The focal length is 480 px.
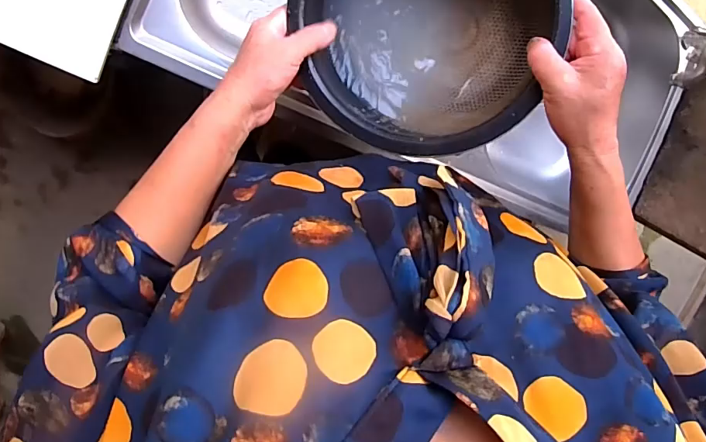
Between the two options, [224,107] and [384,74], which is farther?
[384,74]

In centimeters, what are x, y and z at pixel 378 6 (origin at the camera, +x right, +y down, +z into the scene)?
(2.4, -20.9, 43.5)

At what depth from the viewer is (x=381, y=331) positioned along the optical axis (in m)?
0.22

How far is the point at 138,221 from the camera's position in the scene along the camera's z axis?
329mm

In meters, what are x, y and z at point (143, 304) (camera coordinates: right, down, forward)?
(-0.142, 0.062, 0.302)

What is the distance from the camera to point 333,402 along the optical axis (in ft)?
0.61

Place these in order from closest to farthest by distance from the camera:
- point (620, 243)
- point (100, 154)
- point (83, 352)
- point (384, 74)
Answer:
point (83, 352) < point (620, 243) < point (384, 74) < point (100, 154)

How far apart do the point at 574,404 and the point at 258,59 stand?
12.31 inches

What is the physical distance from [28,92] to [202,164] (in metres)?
0.90

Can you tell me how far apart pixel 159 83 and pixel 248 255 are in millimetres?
861

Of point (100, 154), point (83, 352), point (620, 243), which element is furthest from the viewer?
point (100, 154)

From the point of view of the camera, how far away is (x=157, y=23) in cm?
44.4

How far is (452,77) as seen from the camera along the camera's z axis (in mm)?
471

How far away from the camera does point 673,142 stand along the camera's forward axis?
636mm

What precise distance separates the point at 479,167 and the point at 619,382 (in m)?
0.45

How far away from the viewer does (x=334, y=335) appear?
0.669 ft

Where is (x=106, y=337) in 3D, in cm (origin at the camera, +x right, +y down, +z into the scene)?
(-14.6, 7.5, 25.3)

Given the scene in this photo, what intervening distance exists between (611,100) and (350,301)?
22.1 cm

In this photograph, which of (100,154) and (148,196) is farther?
(100,154)

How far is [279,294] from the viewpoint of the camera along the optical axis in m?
0.21

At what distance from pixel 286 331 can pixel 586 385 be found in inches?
5.49

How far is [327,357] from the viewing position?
0.644ft

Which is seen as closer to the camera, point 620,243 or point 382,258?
point 382,258
